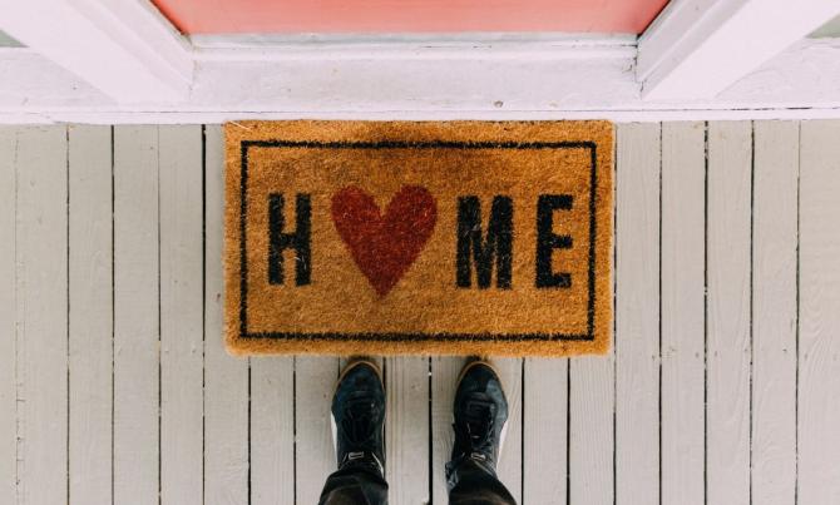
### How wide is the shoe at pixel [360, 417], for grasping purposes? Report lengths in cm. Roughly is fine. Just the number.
10

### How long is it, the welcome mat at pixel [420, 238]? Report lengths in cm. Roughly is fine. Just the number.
75

